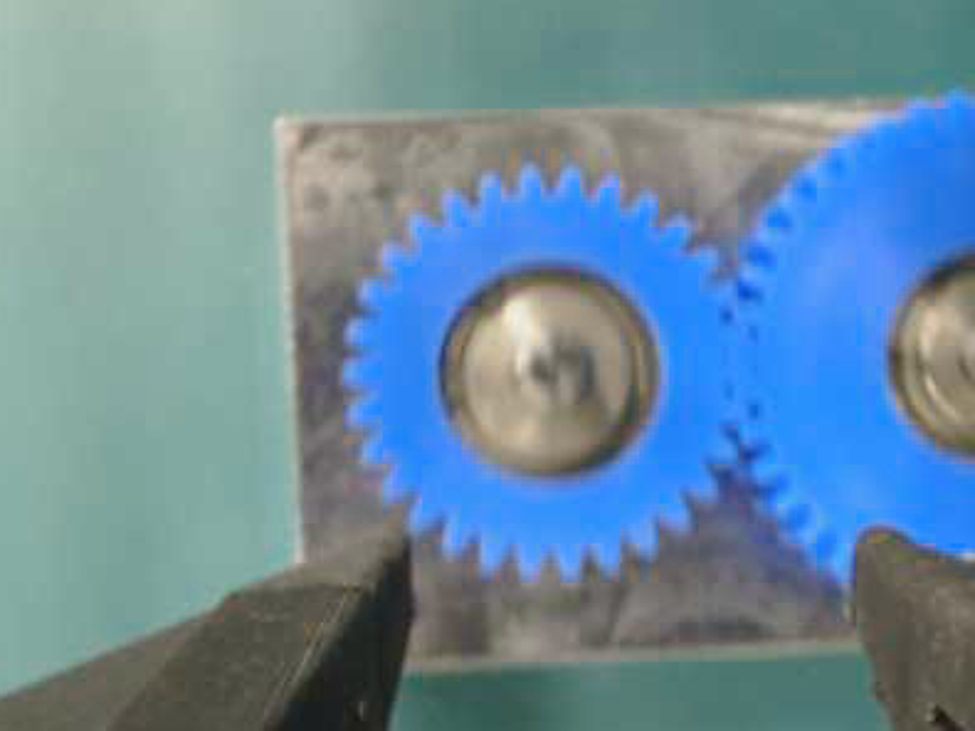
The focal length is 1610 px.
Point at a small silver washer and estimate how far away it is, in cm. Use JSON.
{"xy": [549, 356], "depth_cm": 23.9}
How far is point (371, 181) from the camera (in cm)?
28.9
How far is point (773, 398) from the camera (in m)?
0.254
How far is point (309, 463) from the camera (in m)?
0.291
